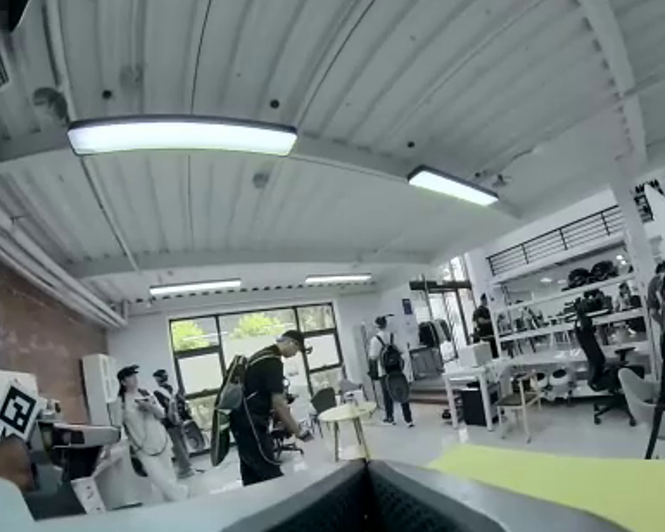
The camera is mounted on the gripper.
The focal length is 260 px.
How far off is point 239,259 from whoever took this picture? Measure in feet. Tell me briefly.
Close to 13.4 ft.

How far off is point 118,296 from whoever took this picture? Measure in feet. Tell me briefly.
Close to 15.2 ft.

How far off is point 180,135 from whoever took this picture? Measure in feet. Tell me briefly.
Close to 5.1 ft.

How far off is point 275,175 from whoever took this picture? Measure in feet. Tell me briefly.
Close to 9.3 ft.

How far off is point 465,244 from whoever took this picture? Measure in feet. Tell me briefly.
Close to 16.8 ft.

